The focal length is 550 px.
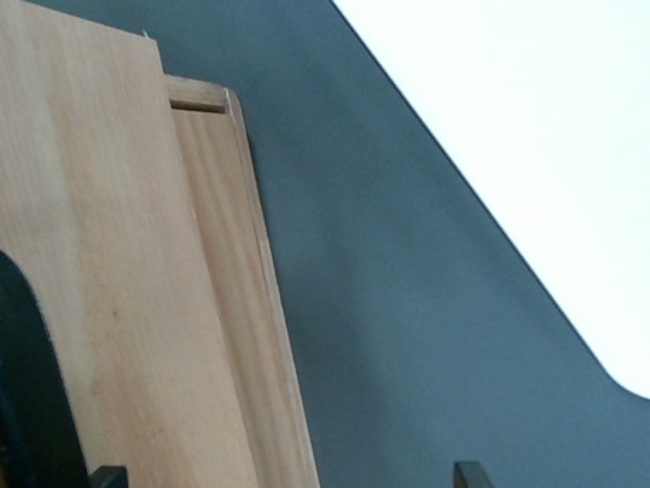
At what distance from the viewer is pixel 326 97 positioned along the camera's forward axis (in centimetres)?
35.4

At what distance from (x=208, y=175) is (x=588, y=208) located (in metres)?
0.216

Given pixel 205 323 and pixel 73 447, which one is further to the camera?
pixel 205 323

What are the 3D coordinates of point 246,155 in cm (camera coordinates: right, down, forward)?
(-5.3, -6.0, 37.8)

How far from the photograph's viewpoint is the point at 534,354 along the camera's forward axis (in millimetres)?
323

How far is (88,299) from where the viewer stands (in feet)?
0.538

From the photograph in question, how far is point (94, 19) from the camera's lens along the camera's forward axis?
423 millimetres

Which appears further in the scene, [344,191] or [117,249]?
[344,191]

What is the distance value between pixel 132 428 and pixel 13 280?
89 millimetres

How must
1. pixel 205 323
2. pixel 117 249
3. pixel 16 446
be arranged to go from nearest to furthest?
1. pixel 16 446
2. pixel 117 249
3. pixel 205 323

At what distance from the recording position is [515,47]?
0.301m

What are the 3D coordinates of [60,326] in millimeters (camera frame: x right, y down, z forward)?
(-75, 23, 153)

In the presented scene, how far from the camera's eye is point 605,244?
29.6 cm

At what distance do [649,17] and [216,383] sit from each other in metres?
0.267

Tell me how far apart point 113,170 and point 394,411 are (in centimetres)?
25.9

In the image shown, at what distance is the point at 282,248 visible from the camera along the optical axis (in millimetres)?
385

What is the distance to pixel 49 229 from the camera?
0.511 ft

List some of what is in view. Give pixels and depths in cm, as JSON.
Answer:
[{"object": "dark bar handle", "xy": [16, 383], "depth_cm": 9.3}]
